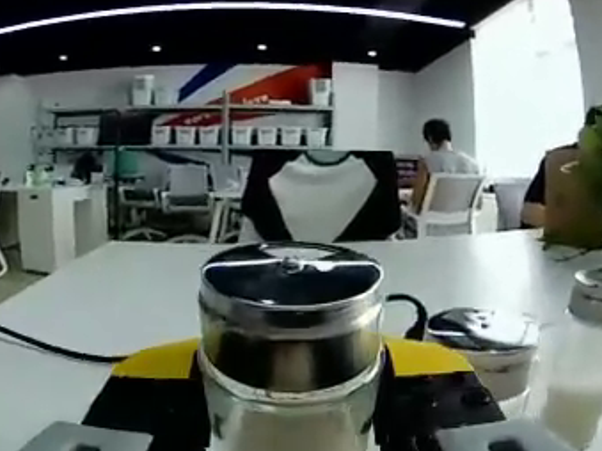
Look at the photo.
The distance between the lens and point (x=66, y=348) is 31 centimetres.
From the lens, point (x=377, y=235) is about 102 centimetres away.
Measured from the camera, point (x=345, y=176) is 108 centimetres away.
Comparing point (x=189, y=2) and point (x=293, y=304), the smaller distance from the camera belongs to point (x=293, y=304).
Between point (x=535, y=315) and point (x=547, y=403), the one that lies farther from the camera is point (x=535, y=315).
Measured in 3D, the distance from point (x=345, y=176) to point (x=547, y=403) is 93 centimetres.
